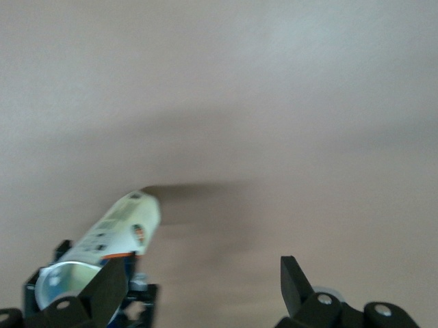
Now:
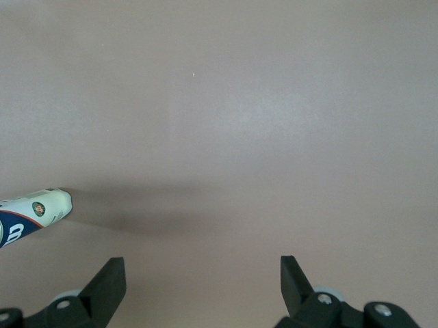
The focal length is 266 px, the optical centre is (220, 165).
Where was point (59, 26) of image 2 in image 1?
out of view
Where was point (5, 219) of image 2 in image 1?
hidden
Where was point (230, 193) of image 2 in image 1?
[370, 160]
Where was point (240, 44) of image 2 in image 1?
out of view
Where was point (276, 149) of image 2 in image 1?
out of view
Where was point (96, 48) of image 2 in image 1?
out of view
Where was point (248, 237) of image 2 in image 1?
[398, 213]
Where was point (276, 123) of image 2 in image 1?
out of view
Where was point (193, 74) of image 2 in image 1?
out of view
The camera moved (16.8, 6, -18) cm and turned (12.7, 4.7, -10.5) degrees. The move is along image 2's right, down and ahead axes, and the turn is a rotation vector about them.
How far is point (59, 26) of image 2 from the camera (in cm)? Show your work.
Match in image 1: out of view, so can't triangulate
Depth ≈ 56.4 cm
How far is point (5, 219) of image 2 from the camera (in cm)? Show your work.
Match in image 1: hidden, so can't triangulate
Depth ≈ 38.6 cm
